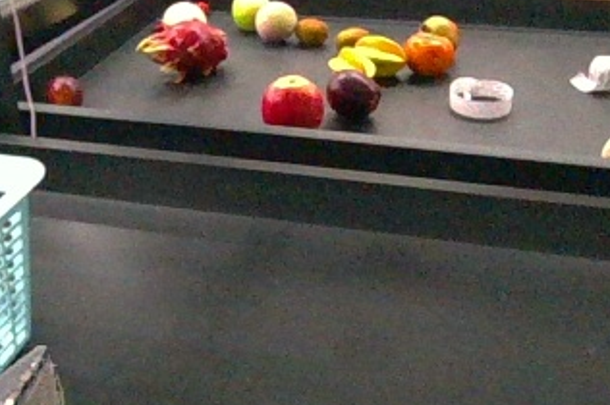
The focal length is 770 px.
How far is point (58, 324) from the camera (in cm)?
79.0
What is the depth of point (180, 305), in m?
0.818
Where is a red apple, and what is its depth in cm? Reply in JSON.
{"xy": [290, 99], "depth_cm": 113.5}
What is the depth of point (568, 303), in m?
0.816
